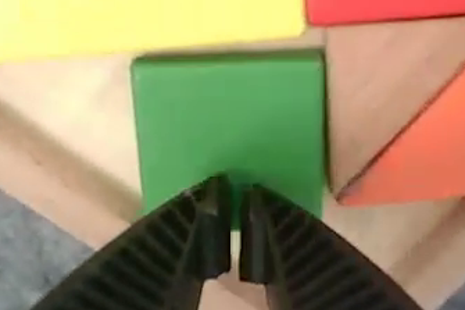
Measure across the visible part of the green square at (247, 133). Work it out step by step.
True size ≈ 3.7 cm
Edge pixels: (136, 136), (325, 132)
Size in the image = √((325 − 136)² + (136 − 132)²) = 189 px
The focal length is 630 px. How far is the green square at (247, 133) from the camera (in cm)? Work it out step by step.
Depth = focal length × true size ÷ size in the image = 630 × 3.7 ÷ 189 = 12.3 cm
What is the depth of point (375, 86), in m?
0.123
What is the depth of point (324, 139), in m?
0.130
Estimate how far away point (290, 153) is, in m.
0.127
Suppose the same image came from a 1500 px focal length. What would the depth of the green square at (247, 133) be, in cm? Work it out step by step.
Depth = focal length × true size ÷ size in the image = 1500 × 3.7 ÷ 189 = 29.4 cm
